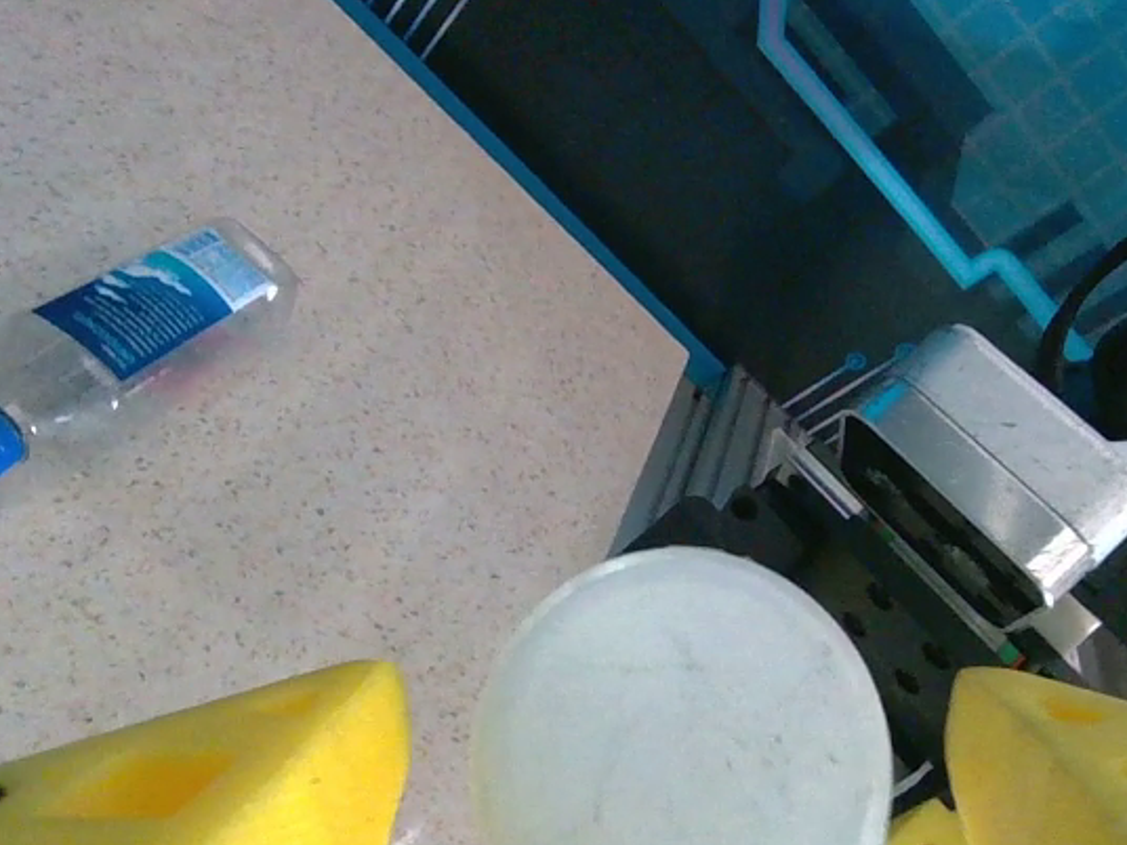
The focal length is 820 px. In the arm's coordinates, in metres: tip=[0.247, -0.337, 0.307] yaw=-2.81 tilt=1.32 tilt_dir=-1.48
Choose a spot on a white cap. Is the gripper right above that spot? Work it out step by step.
White cap: pixel (686, 736)
Going straight down, the gripper lands at: (675, 709)
Error right in the picture ≈ -0.007 m
Error up in the picture ≈ -0.008 m
Picture right, in the arm's axes = (cos(yaw), sin(yaw)) = (cos(-2.81), sin(-2.81)) = (-0.946, -0.326)
Picture up, in the arm's axes = (-sin(yaw), cos(yaw)) = (0.326, -0.946)
Move = error right × picture right + error up × picture up = -0.007 × (-0.946, -0.326) + (-0.008) × (0.326, -0.946) = (0.004, 0.010) m
New position = tip + move = (0.247, -0.337) + (0.004, 0.010) = (0.251, -0.327) m
Distance to move = √(0.004² + 0.010²) = 0.011 m
Lined up (within 0.02 m)? 0.011 < 0.02, so yes
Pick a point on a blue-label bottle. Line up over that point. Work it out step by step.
Blue-label bottle: pixel (139, 316)
Going straight down, the gripper lands at: (675, 709)
Error right in the picture ≈ -0.078 m
Error up in the picture ≈ 0.204 m
Picture right, in the arm's axes = (cos(yaw), sin(yaw)) = (cos(-2.81), sin(-2.81)) = (-0.946, -0.326)
Picture up, in the arm's axes = (-sin(yaw), cos(yaw)) = (0.326, -0.946)
Move = error right × picture right + error up × picture up = -0.078 × (-0.946, -0.326) + 0.204 × (0.326, -0.946) = (0.140, -0.168) m
New position = tip + move = (0.247, -0.337) + (0.140, -0.168) = (0.387, -0.505) m
Distance to move = √(0.140² + (-0.168)²) = 0.219 m
Lined up to begin with (within 0.02 m)? 0.219 ≥ 0.02, so no
